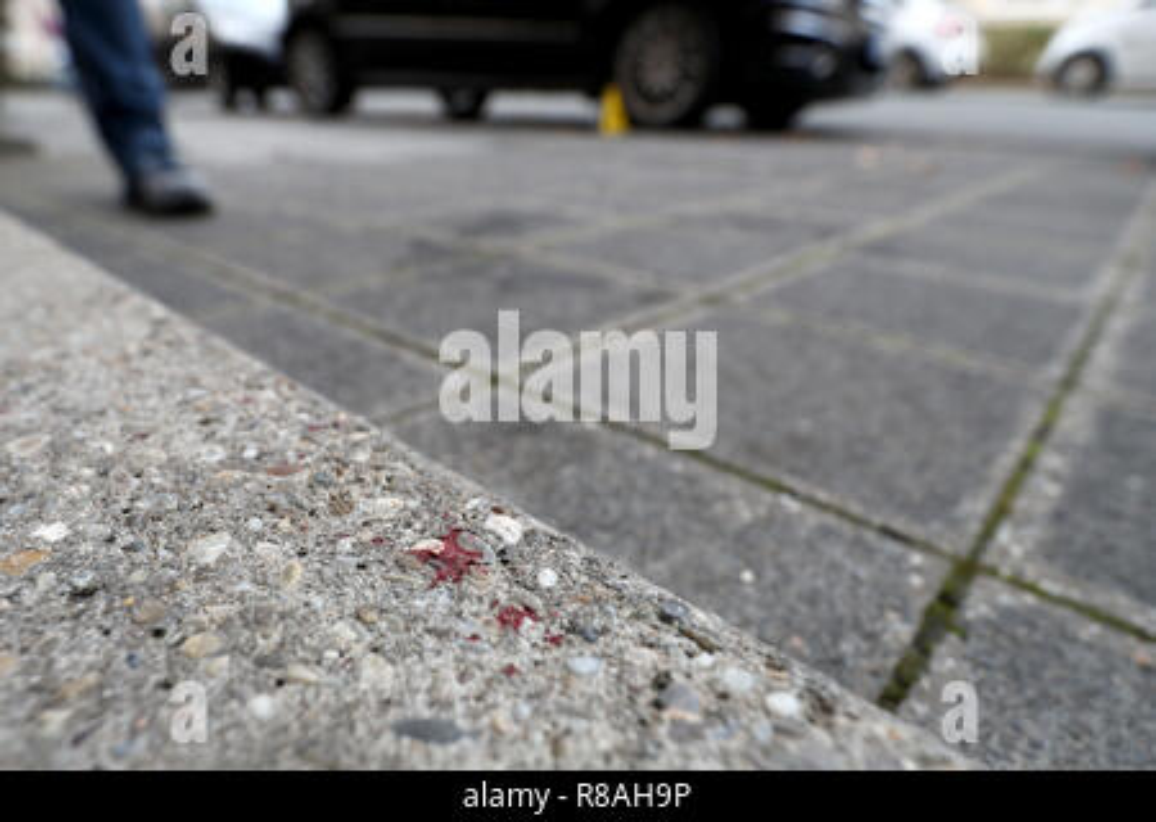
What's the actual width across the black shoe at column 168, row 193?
Just about 0.4 feet.
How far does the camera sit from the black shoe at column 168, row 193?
Roughly 9.1 feet from the viewpoint.
